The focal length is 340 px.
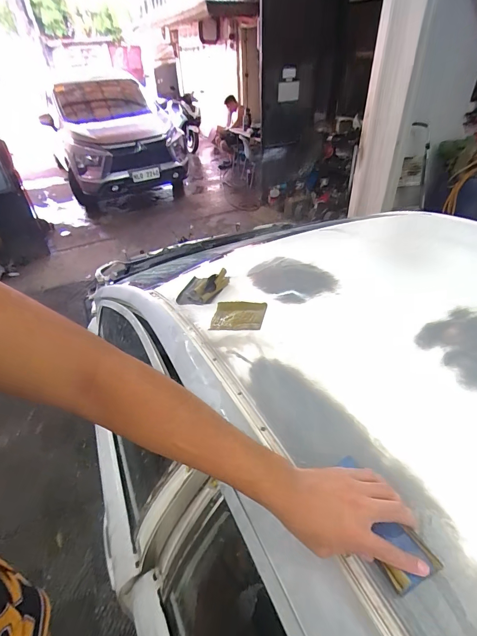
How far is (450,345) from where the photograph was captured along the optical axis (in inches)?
24.28

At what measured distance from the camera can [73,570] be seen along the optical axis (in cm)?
161.6

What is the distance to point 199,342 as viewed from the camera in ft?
2.39

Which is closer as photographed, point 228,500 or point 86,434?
point 228,500

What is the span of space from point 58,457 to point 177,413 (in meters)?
2.04

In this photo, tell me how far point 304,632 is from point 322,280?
638 mm

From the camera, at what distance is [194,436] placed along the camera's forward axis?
13.88 inches

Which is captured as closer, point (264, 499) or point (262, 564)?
point (264, 499)

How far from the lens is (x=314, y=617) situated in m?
0.39

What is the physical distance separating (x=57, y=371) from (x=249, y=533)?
351 millimetres

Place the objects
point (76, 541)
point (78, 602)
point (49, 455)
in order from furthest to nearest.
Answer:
point (49, 455)
point (76, 541)
point (78, 602)

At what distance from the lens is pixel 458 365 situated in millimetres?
590

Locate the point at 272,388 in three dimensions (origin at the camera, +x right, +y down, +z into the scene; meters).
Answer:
(0.058, 0.123, 0.597)

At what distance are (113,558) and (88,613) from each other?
2.965ft

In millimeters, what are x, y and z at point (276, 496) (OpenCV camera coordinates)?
(41, 192, 369)

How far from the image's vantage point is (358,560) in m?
0.41

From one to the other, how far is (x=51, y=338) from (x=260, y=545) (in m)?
0.38

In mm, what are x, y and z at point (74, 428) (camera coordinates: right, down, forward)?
(-980, 664, 2052)

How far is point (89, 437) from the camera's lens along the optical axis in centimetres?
203.7

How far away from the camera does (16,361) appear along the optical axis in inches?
10.84

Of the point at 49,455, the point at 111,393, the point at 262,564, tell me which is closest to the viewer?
the point at 111,393

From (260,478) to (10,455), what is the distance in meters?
2.20

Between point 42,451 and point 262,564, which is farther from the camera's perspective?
point 42,451
